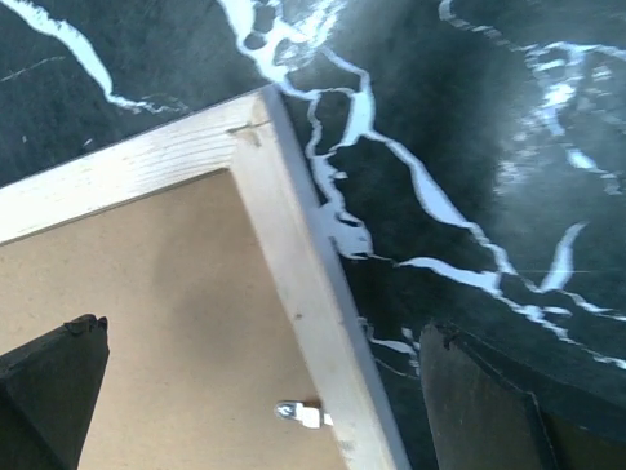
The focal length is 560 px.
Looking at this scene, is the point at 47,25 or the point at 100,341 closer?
the point at 100,341

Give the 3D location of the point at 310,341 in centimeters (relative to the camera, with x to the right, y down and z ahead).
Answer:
(-0.1, 3.2, 16.8)

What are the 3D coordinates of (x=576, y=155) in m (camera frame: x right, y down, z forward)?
(0.071, -0.021, 0.156)

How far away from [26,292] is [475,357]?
154mm

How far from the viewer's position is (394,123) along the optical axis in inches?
6.28

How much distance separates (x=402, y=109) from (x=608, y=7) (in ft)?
0.18

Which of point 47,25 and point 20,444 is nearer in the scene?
point 20,444

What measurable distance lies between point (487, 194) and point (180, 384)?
0.12m

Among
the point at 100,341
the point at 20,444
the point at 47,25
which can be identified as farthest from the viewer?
the point at 47,25

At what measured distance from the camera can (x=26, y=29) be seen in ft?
0.54

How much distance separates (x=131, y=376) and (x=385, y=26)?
0.467ft

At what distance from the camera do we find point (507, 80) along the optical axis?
0.499ft

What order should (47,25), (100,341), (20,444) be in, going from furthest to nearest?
(47,25) → (100,341) → (20,444)

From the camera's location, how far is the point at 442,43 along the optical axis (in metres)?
0.15

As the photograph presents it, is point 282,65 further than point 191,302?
No

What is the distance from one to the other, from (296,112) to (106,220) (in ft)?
0.23

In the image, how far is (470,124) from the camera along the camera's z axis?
157mm

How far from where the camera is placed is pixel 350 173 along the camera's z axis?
16.6 cm

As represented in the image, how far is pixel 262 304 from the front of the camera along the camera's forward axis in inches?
7.01

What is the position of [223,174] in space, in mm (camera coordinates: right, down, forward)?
(-26, -17, 164)

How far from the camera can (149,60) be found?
162 mm

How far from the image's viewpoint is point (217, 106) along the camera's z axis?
0.15 metres

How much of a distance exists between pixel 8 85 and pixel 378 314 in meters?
0.14
